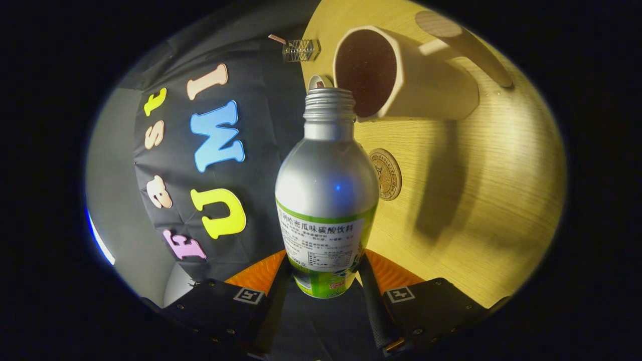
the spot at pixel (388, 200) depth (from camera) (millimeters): 266
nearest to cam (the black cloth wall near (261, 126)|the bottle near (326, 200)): bottle
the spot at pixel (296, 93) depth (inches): 26
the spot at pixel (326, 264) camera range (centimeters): 9
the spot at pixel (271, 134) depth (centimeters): 68
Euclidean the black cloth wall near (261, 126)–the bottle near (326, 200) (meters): 0.74
